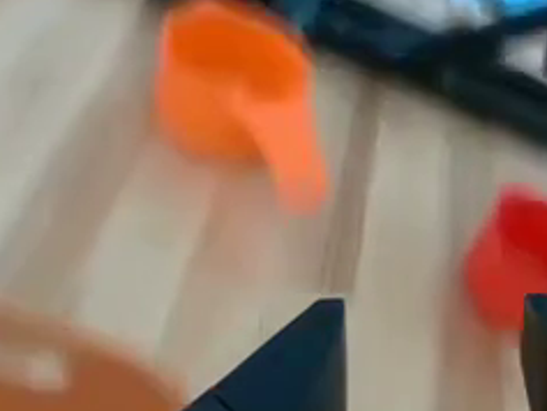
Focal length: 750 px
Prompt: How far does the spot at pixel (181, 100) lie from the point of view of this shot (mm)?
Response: ~412 millimeters.

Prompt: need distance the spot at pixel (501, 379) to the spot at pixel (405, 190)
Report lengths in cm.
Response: ~14.3 centimeters.

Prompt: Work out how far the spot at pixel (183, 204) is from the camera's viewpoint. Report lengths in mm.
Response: ~412 millimeters.

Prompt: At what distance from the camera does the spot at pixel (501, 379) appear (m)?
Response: ~0.396 meters.

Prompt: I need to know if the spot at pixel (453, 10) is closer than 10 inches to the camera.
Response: No.

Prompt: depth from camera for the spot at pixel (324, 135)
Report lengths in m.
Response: ~0.496 meters.

